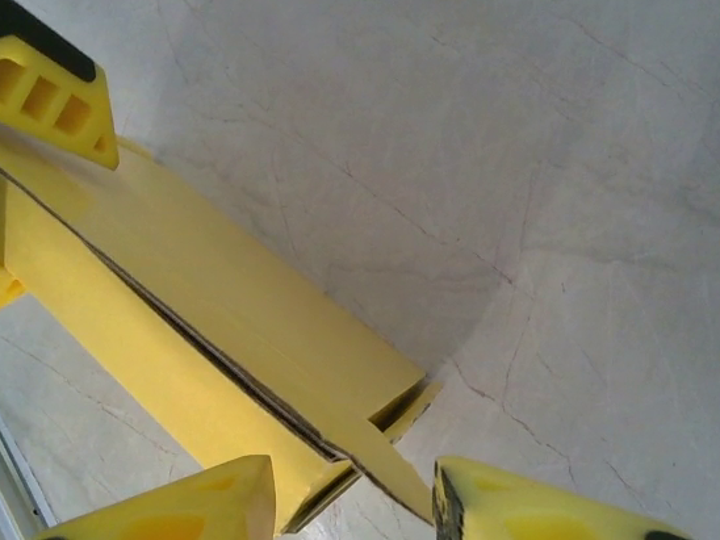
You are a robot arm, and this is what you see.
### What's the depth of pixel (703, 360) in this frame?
About 8.7 inches

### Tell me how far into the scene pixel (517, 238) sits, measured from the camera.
About 9.6 inches

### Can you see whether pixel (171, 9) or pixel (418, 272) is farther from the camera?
Pixel (171, 9)

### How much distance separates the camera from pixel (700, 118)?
About 9.1 inches

